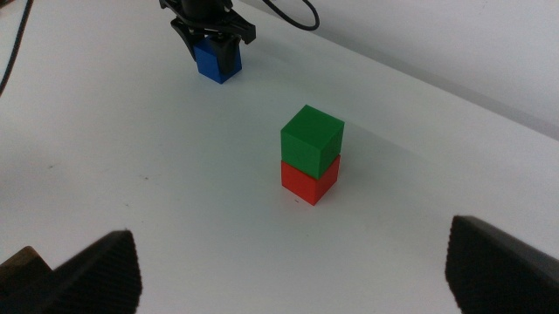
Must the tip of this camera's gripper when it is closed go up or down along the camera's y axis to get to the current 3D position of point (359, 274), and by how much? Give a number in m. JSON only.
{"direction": "down", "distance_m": 0.088}

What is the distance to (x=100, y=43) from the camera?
26.02 inches

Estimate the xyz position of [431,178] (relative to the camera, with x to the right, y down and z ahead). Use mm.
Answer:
(196, 24, 491)

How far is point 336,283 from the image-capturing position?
0.404 meters

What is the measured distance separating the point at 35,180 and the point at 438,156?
0.509 m

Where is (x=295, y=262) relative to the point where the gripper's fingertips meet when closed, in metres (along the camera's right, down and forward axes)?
(0.016, 0.077, 0.300)

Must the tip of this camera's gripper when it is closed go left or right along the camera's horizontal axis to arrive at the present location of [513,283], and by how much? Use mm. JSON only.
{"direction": "right", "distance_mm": 46}

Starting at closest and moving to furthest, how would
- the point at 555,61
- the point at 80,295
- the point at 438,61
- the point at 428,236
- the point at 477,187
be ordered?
1. the point at 80,295
2. the point at 428,236
3. the point at 477,187
4. the point at 555,61
5. the point at 438,61

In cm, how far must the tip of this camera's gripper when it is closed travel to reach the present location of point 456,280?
4.5

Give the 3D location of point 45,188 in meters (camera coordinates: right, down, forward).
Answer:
(-0.275, 0.036, 0.479)

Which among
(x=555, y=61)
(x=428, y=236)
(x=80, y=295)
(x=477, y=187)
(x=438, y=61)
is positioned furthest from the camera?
(x=438, y=61)

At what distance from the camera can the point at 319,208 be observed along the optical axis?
462mm

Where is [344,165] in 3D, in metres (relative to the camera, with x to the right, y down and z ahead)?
(0.090, 0.008, 0.503)

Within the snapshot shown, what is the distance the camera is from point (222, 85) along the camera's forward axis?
1.959ft

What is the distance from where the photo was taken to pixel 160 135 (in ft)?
1.752

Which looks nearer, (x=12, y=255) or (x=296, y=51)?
(x=12, y=255)

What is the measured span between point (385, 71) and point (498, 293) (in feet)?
1.860

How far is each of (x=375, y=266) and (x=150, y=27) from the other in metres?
0.543

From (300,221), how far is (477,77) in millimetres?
388

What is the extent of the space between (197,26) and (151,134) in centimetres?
15.9

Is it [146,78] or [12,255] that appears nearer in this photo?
[12,255]

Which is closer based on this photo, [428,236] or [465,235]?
[465,235]

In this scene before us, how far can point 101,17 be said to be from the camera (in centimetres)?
70.9

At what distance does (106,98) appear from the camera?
22.75 inches

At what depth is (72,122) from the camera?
0.548 m

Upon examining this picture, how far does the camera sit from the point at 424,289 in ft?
1.313

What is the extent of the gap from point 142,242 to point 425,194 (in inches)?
13.10
